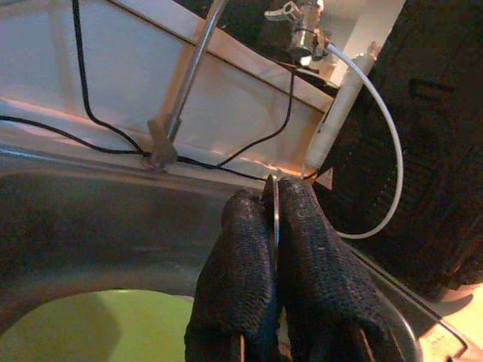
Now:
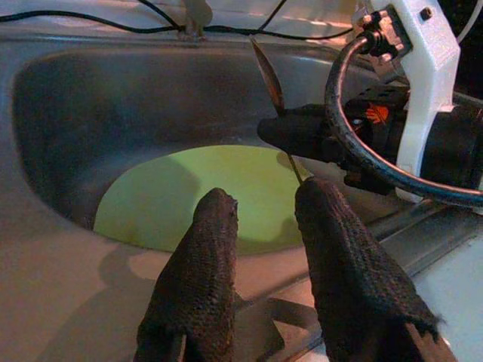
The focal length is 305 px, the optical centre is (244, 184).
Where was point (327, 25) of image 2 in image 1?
[278, 170]
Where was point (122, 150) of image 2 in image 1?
[46, 268]
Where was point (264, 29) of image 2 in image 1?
[223, 166]
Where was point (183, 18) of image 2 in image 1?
[150, 145]
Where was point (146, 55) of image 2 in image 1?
[103, 180]
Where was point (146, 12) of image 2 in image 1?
[115, 135]
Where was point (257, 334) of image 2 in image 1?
out of view
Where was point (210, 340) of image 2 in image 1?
on the gripper
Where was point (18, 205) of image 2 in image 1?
out of view
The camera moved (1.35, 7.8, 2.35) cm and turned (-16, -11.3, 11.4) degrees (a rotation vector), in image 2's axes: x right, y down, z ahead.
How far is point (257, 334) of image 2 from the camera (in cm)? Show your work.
Match in image 1: out of view, so can't triangulate
Estimated depth ≈ 9.7 cm
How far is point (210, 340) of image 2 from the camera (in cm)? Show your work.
Match in image 1: it moves with the camera, so can't triangulate
Estimated depth ≈ 5.7 cm
